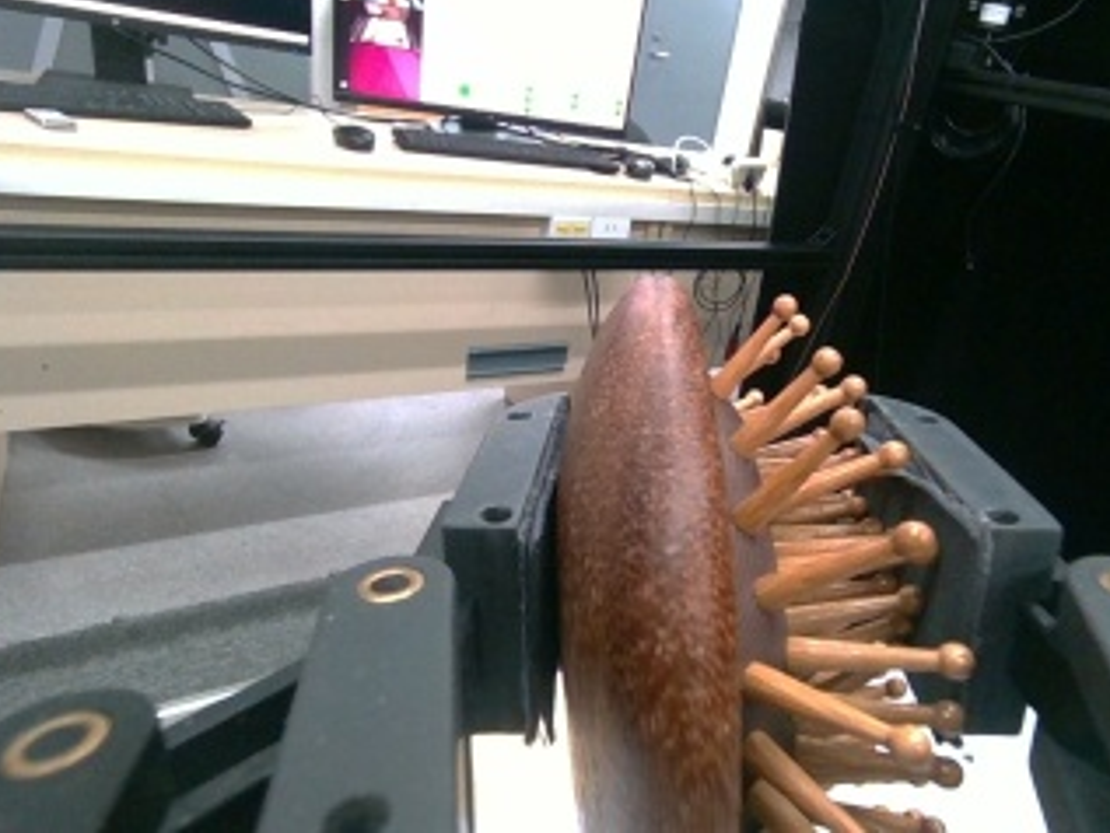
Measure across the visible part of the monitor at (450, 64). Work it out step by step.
True span ≈ 62.0 cm
Opposite edges: (334, 64), (635, 64)
Apparent span = 635 - 334 = 301 px
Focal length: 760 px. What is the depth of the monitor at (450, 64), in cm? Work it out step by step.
Depth = focal length × true span / apparent span = 760 × 62.0 / 301 = 156.5 cm
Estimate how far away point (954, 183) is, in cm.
131.4
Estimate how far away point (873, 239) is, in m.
1.321
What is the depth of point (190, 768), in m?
0.061
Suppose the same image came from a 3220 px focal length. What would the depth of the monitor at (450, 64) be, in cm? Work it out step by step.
Depth = focal length × true span / apparent span = 3220 × 62.0 / 301 = 663.3 cm
